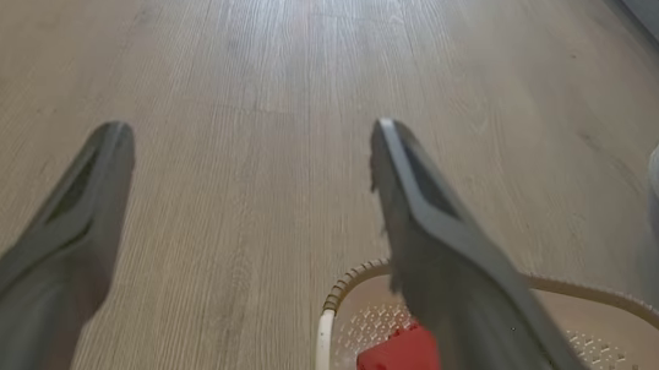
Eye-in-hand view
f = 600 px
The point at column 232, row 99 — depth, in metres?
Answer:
0.878 m
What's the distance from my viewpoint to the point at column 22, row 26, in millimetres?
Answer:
926 mm
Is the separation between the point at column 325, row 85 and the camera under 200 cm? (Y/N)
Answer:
Y
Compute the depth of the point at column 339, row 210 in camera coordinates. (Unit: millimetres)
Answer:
763 mm
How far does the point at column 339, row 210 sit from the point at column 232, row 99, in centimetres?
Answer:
24.8 cm
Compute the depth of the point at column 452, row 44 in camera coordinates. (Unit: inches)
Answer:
43.3 in
